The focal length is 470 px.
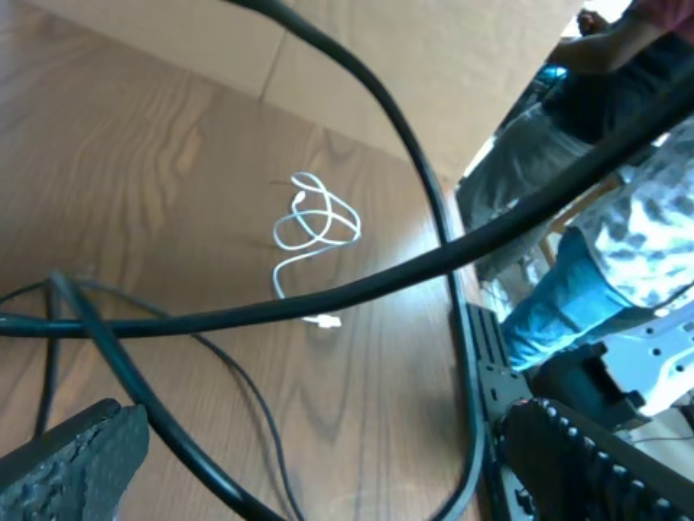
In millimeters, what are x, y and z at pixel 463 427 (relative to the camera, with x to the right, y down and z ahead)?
(127, 183, 517)

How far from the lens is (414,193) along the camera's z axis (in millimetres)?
830

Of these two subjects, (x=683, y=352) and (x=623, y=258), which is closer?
(x=683, y=352)

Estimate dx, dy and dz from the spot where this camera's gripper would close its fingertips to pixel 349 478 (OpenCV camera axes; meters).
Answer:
(0.006, 0.160, 0.323)

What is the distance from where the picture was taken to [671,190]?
0.96 metres

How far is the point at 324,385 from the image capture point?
1.551ft

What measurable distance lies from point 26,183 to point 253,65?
16.68 inches

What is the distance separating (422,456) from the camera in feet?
1.54

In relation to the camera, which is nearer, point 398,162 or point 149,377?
point 149,377

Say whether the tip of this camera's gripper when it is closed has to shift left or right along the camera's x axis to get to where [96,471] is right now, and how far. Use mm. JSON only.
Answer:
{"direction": "left", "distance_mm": 39}

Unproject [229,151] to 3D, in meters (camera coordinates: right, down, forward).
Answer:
(-0.171, -0.158, 0.674)

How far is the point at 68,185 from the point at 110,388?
24.9 cm

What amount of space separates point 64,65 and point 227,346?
0.49 m

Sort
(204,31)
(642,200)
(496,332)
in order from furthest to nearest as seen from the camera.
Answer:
1. (642,200)
2. (204,31)
3. (496,332)

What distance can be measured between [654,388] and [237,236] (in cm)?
43.7

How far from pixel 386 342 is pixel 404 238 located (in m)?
0.21

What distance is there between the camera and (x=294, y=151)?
29.58 inches

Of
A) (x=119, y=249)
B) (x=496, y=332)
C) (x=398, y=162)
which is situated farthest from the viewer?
(x=398, y=162)

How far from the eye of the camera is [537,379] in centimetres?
43.5

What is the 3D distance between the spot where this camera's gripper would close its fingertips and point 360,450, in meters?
0.38

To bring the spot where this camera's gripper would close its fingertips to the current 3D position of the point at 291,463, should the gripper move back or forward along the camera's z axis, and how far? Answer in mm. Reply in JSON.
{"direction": "forward", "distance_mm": 307}

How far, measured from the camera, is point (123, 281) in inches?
17.71

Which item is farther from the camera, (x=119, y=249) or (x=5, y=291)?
(x=119, y=249)

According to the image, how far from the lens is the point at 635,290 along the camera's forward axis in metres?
1.05

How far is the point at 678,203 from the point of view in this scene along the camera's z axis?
952 millimetres

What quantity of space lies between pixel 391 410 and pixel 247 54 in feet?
1.97

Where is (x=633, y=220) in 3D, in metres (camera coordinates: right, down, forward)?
(0.607, -0.084, 1.011)
